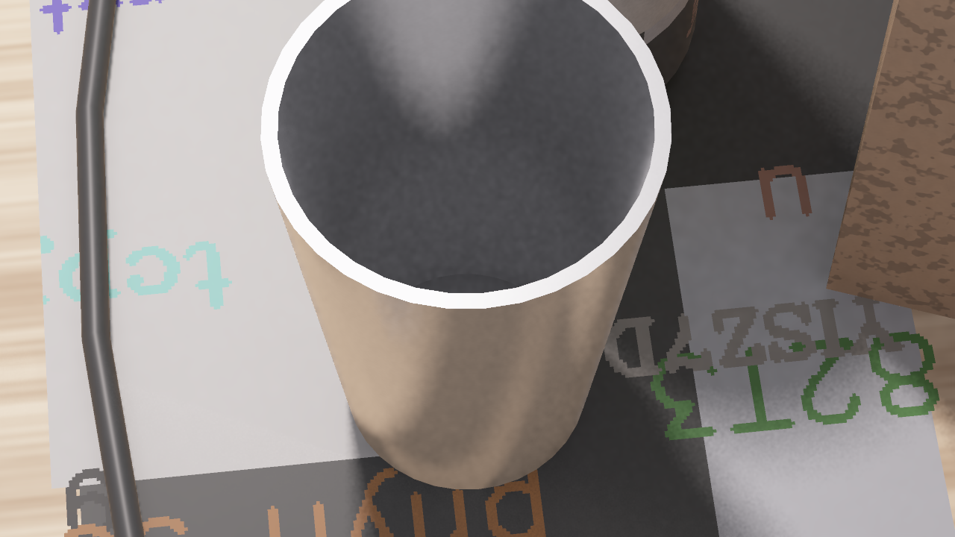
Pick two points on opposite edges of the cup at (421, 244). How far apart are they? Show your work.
Real size ≈ 6.2 cm
Edges: (292, 244), (639, 244)
Size in pixels = 639 - 292 = 347 px
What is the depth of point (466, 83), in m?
0.559
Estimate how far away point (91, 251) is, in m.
0.618
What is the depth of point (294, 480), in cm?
60.0
